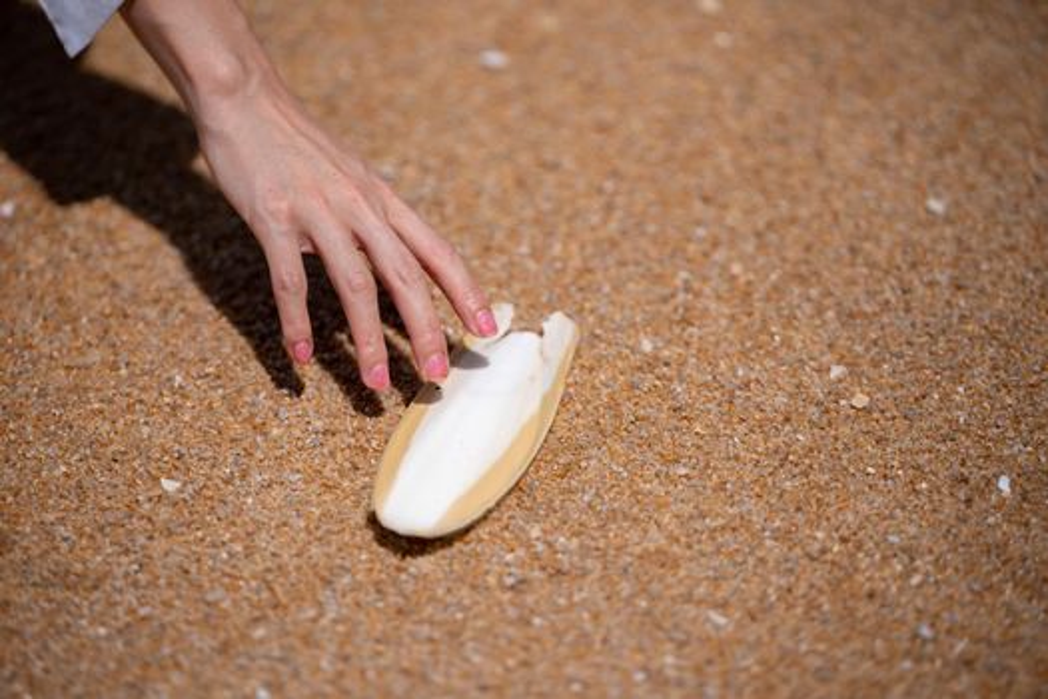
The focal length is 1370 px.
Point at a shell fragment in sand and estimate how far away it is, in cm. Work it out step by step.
Position in the image: (474, 428)
Edge pixels: (394, 530), (563, 314)
Apparent size = sqrt((563 - 394)^2 + (530 - 314)^2) = 274 px
Actual size ≈ 12.8 cm
Distance = focal length * actual size / apparent size = 1370 * 12.8 / 274 = 64.0 cm
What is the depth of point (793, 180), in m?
0.82
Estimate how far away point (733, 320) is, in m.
0.73
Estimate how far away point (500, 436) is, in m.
0.64
